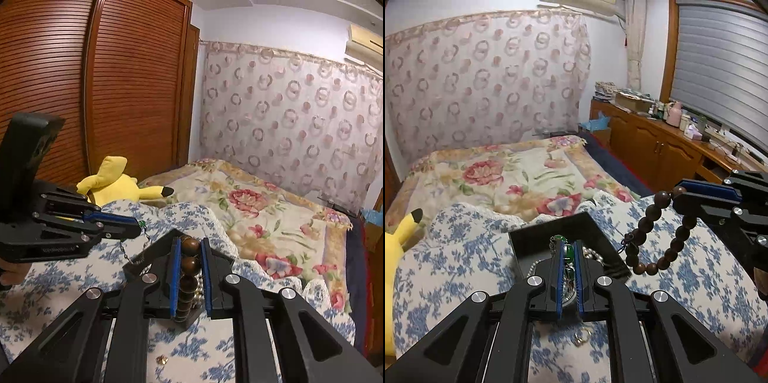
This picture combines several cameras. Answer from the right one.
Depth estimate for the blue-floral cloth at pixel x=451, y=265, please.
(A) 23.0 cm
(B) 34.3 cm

(A)

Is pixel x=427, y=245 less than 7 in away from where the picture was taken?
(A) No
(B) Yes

(A)

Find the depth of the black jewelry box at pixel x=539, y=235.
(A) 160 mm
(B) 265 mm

(B)

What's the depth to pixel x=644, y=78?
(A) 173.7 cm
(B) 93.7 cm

(A)

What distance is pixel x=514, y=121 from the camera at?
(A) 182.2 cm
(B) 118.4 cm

(A)

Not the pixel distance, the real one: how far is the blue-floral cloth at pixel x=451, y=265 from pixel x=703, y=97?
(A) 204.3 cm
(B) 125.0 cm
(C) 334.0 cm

(A)

